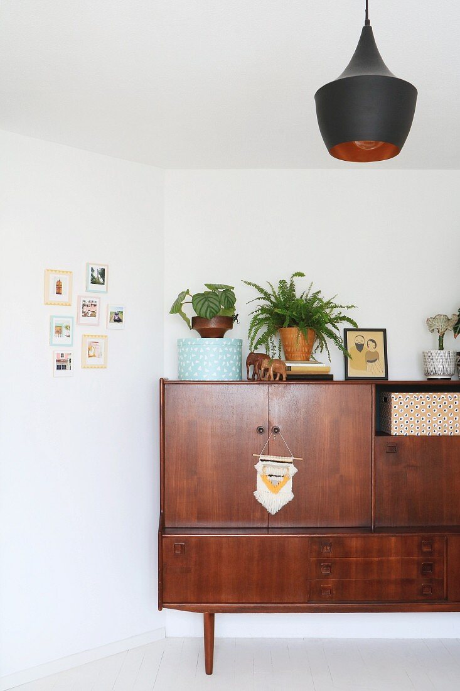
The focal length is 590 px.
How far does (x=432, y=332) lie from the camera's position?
3.34 m

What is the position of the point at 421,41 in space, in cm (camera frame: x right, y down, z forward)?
(65, -104, 202)

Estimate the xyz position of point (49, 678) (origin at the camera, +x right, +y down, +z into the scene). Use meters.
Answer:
(-0.87, 1.59, 2.83)

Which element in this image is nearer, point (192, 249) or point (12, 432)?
point (12, 432)

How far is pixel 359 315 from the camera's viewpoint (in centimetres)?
335

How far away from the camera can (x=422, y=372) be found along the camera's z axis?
3.36 metres

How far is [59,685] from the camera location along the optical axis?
2.77m

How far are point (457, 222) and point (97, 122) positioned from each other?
2.05 metres

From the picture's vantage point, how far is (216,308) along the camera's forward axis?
2971mm

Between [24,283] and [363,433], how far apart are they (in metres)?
1.81

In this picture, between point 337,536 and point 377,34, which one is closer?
point 377,34

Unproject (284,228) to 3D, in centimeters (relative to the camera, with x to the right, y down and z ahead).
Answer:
(31, -67, 337)

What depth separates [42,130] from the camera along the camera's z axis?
2.81 meters

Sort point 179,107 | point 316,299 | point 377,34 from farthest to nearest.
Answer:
point 316,299, point 179,107, point 377,34

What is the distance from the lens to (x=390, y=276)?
337cm

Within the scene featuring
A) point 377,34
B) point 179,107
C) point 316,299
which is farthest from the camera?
point 316,299

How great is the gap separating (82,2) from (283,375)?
1772 millimetres

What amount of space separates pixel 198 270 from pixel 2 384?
1.22m

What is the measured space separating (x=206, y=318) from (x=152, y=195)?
32.5 inches

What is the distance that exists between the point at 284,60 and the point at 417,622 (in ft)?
9.62

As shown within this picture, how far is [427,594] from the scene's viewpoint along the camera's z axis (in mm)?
2834

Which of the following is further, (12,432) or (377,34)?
(12,432)

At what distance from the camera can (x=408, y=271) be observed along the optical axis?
3.37 meters
